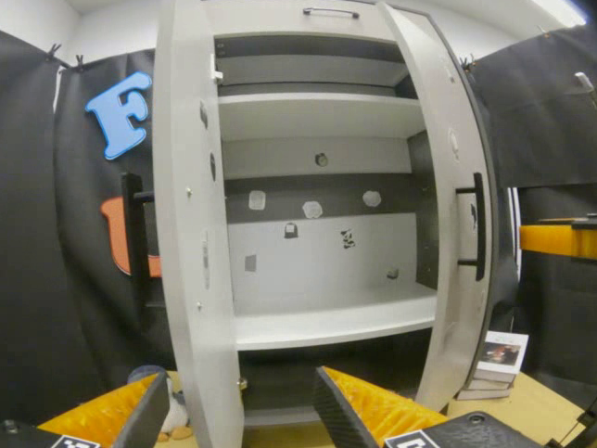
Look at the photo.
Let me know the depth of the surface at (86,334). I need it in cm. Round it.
It's about 82 centimetres away.
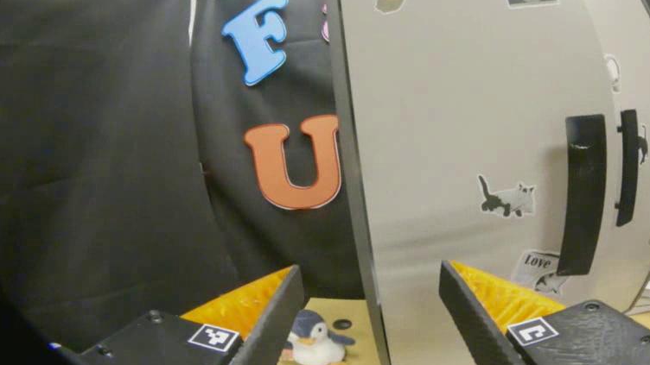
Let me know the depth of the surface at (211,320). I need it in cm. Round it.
It's about 9 centimetres away.
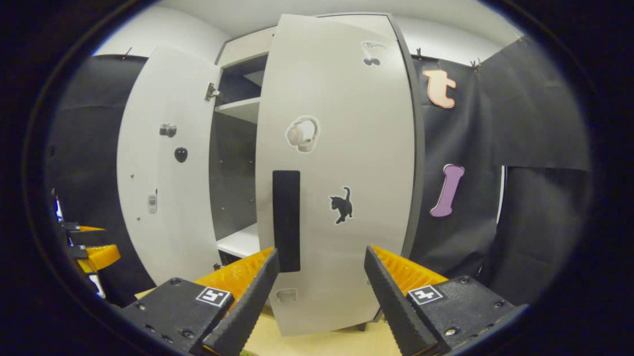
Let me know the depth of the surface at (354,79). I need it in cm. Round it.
It's about 26 centimetres away.
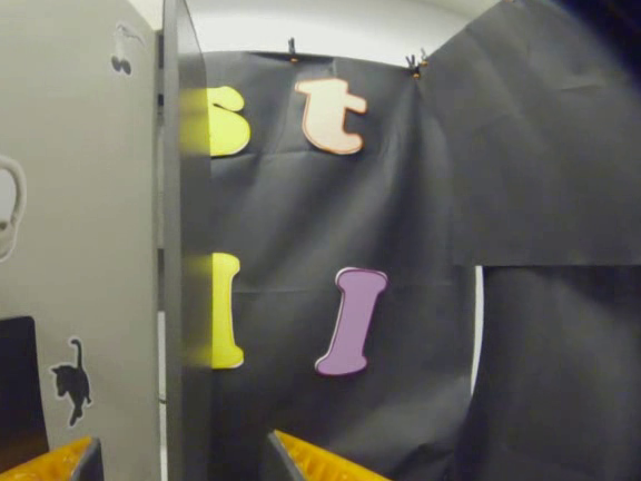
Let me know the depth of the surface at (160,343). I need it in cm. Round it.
It's about 27 centimetres away.
